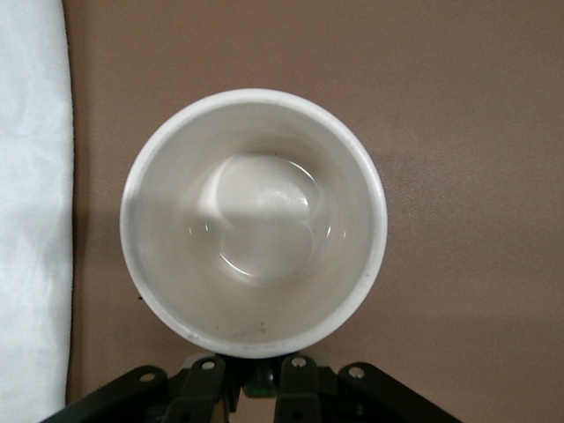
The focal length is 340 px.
- Would the cloth at [36, 106] need to be nudged right or left to be horizontally centred in the image?
- right
- In terms of the image's left and right, which way does the cup go to reach the cloth at [36, 106]?
- left
- Measured from the cloth at [36, 106], is the cup up or down in the camera frame?
- down
- Quick one: the cup narrower than 3.9 cm? Return a boolean.
- false
